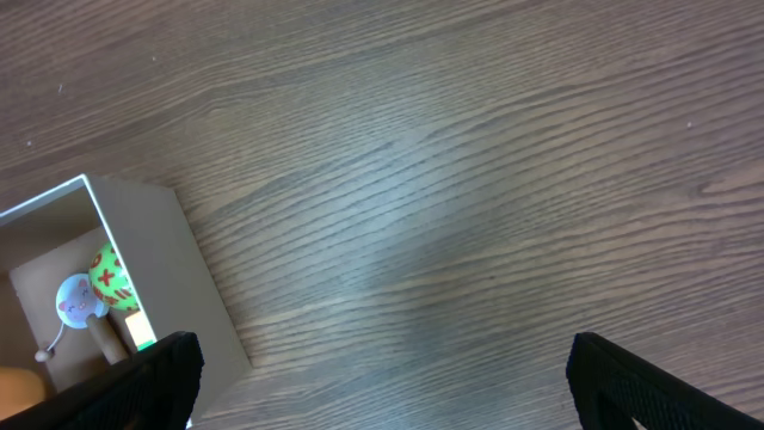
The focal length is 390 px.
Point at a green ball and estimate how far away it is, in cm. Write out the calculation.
Pixel: (112, 288)
Endpoints: (96, 255), (123, 310)
Apparent size = √((123 − 96)² + (310 − 255)²) = 61 px
Real size ≈ 4.8 cm
Depth = focal length × real size ÷ apparent size = 390 × 4.8 ÷ 61 = 30.7 cm
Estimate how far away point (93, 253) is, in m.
0.367
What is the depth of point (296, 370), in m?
0.352
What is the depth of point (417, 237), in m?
0.348
